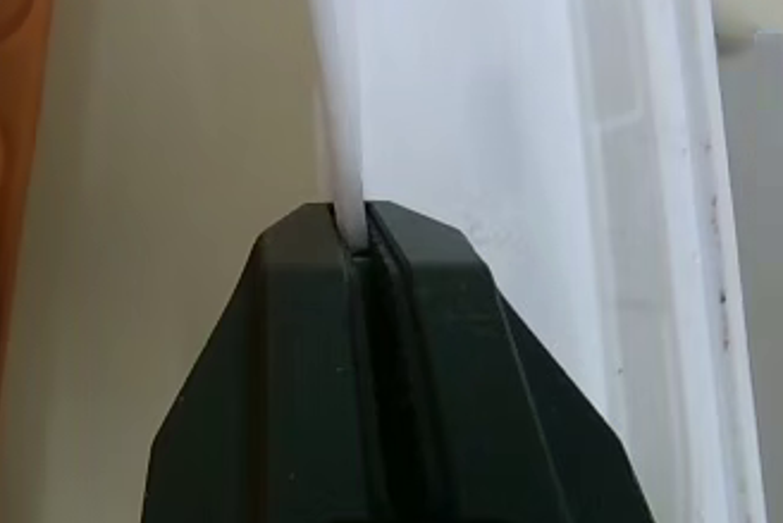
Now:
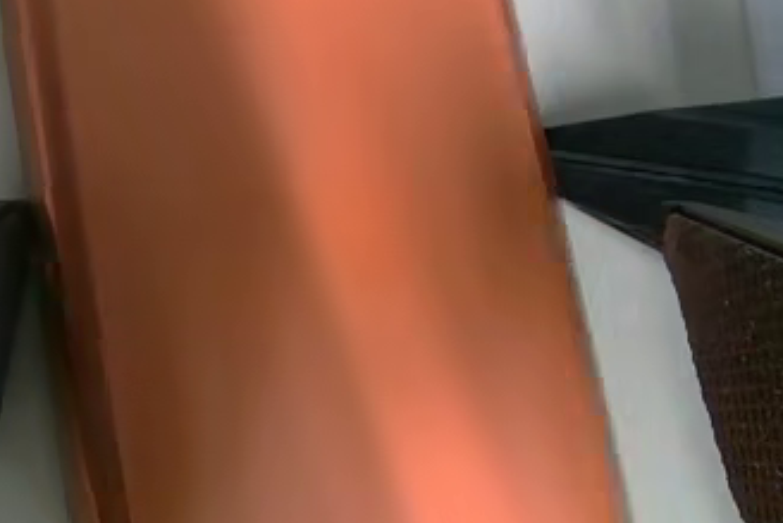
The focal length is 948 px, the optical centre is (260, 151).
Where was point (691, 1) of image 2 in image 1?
hidden
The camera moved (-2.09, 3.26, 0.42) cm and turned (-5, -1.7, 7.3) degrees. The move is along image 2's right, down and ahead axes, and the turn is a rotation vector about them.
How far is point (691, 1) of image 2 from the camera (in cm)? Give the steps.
Match in image 1: hidden, so can't triangulate
Depth ≈ 18.2 cm
